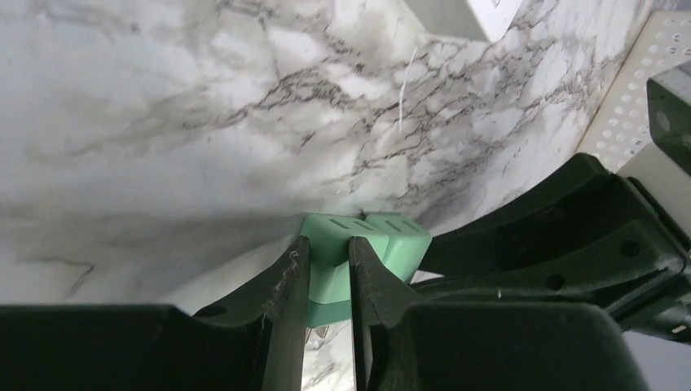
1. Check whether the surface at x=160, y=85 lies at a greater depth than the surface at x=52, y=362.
Yes.
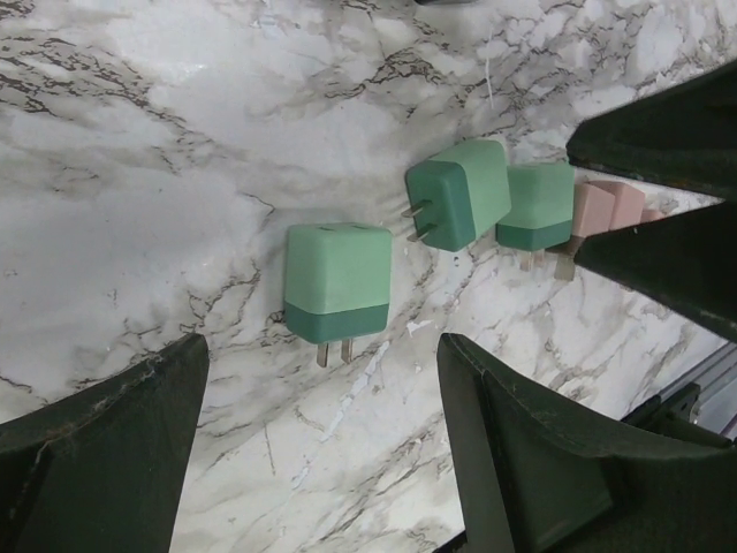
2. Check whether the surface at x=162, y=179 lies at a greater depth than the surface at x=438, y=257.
No.
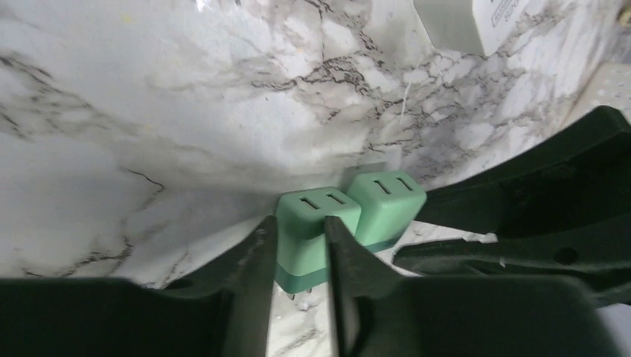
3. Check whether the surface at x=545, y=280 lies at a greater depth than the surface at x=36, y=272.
No.
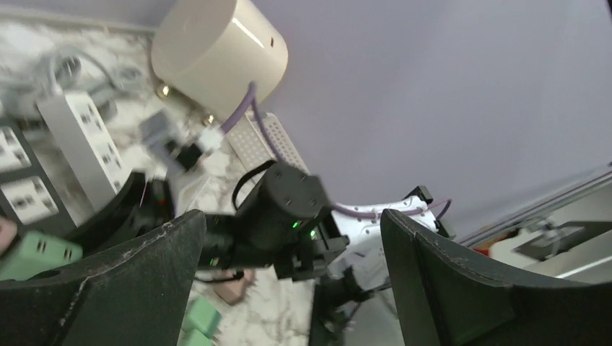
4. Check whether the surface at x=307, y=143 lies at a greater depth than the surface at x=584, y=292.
Yes.
